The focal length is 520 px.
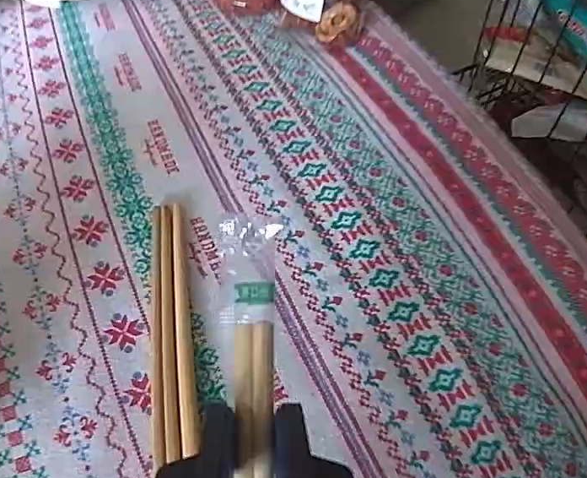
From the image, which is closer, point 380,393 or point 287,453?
point 287,453

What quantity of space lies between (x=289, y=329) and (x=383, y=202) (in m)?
0.086

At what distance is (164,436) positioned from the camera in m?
0.180

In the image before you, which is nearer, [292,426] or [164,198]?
[292,426]

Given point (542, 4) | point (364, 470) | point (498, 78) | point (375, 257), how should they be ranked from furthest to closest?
1. point (498, 78)
2. point (542, 4)
3. point (375, 257)
4. point (364, 470)

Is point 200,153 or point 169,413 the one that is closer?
point 169,413

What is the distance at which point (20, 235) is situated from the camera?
225 mm

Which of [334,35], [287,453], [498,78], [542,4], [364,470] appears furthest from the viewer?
[498,78]

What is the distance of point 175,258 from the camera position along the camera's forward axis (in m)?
0.224

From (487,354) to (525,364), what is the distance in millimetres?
20

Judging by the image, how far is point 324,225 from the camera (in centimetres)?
24.9

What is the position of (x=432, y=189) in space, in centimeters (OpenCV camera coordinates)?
(7.4, -2.7, 26.9)

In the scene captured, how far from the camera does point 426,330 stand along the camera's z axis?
22.1 cm

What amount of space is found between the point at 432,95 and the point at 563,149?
0.665 ft

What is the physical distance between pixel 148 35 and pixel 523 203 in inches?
10.12

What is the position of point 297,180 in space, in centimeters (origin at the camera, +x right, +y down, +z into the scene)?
(0.2, -3.0, 26.4)

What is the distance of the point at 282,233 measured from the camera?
0.794ft

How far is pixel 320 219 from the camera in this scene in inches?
9.85

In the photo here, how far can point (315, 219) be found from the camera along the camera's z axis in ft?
0.817

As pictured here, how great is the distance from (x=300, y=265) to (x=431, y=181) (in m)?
0.092

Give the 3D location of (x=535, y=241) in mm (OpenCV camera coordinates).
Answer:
(128, -1, 255)

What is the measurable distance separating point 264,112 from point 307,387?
0.160 metres

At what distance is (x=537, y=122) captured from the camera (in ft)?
1.425
